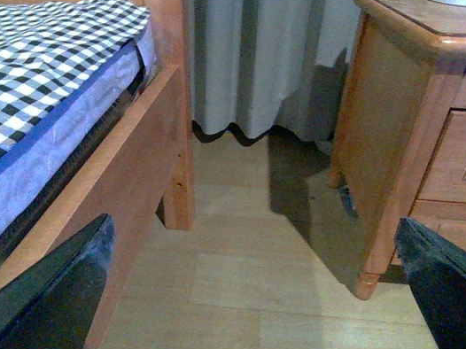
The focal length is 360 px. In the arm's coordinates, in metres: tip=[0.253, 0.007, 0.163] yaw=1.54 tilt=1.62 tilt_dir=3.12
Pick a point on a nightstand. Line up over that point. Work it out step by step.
Nightstand: at (417, 96)
Going straight down, the gripper lands: below the image
Error right in the image ~ 0.246 m
Error up in the image ~ 0.360 m
Image right, in the arm's axes = (cos(yaw), sin(yaw)) = (cos(1.54), sin(1.54)) = (0.031, 1.000)
Image up, in the arm's axes = (-sin(yaw), cos(yaw)) = (-1.000, 0.031)
Move = error right * image right + error up * image up = 0.246 * (0.031, 1.000) + 0.360 * (-1.000, 0.031) = (-0.352, 0.257) m
New position = tip + move = (0.253, 0.007) + (-0.352, 0.257) = (-0.099, 0.264) m
Length of the move = sqrt((-0.352)**2 + 0.257**2) = 0.436 m
Lined up to begin with (within 0.02 m)? 0.436 >= 0.02, so no
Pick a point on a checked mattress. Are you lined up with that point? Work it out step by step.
Checked mattress: at (19, 70)
Going straight down, the gripper lands: below the image
Error right in the image ~ -0.175 m
Error up in the image ~ 0.206 m
Image right, in the arm's axes = (cos(yaw), sin(yaw)) = (cos(1.54), sin(1.54)) = (0.031, 1.000)
Image up, in the arm's axes = (-sin(yaw), cos(yaw)) = (-1.000, 0.031)
Move = error right * image right + error up * image up = -0.175 * (0.031, 1.000) + 0.206 * (-1.000, 0.031) = (-0.211, -0.169) m
New position = tip + move = (0.253, 0.007) + (-0.211, -0.169) = (0.042, -0.162) m
Length of the move = sqrt((-0.211)**2 + (-0.169)**2) = 0.270 m
Lined up (within 0.02 m)? 0.270 >= 0.02, so no
